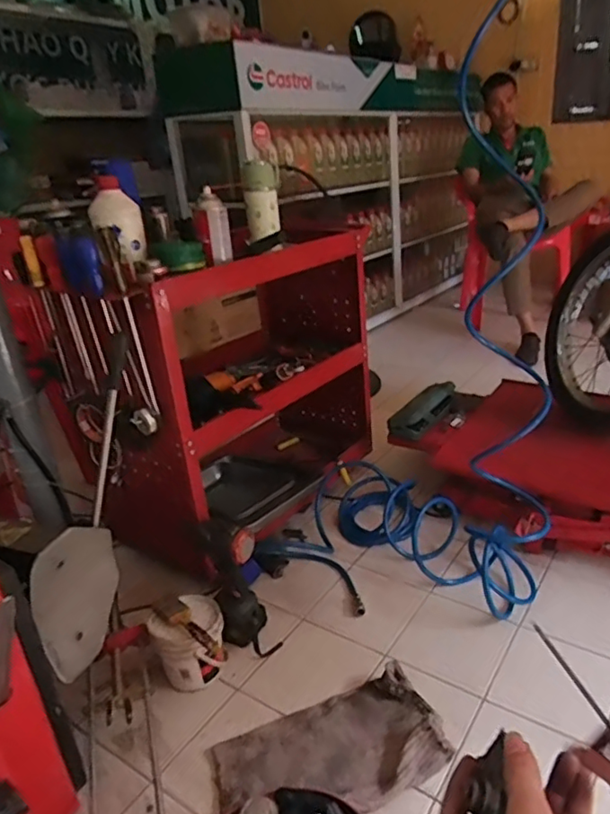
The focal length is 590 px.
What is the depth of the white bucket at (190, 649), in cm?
107.1
